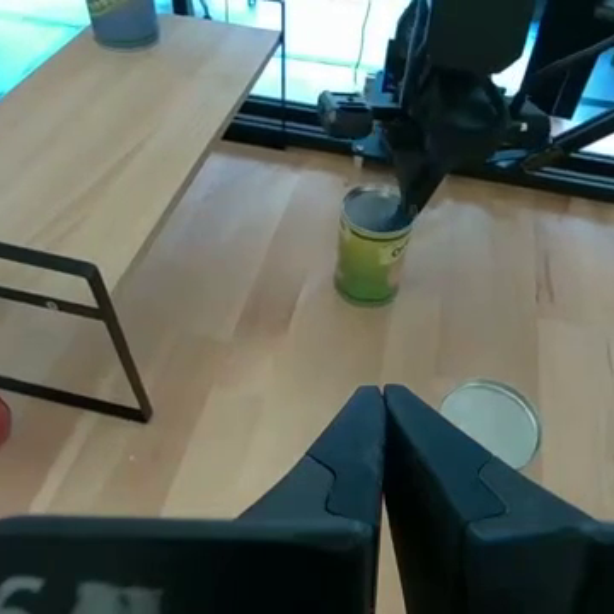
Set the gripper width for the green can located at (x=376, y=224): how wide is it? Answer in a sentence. The green can located at (x=376, y=224) has a width of 5.9 centimeters.
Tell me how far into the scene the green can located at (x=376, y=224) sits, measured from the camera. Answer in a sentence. The camera's distance to the green can located at (x=376, y=224) comes out to 48.6 centimeters.
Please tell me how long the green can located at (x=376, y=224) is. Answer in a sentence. End to end, the green can located at (x=376, y=224) spans about 11.2 centimeters.
